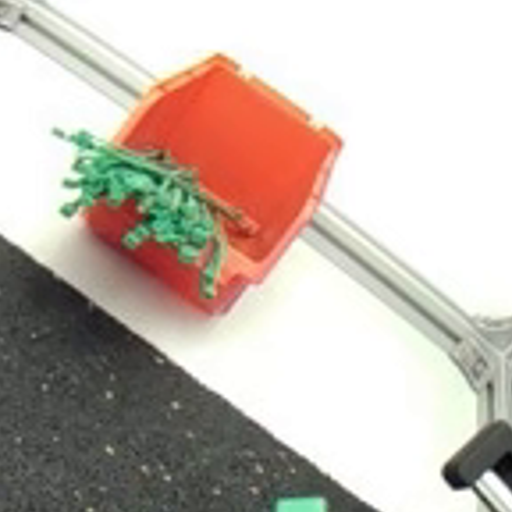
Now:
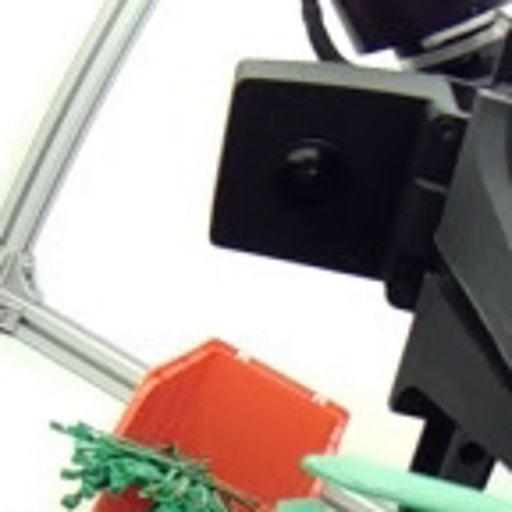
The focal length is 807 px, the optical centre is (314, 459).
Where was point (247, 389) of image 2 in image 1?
[245, 106]
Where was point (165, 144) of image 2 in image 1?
out of view
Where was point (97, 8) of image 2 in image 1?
out of view
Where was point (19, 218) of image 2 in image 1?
out of view
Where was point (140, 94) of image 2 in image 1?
out of view
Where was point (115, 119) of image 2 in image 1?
out of view
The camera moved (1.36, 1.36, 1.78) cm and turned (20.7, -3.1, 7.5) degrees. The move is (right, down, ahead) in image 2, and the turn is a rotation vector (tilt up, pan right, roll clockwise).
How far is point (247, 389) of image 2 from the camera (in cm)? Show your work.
In image 1: (245, 106)
Lens distortion: too large to triangulate
Estimated depth ~ 71.6 cm
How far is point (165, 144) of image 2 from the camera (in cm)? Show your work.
In image 1: out of view, so can't triangulate
Estimated depth ~ 80.1 cm
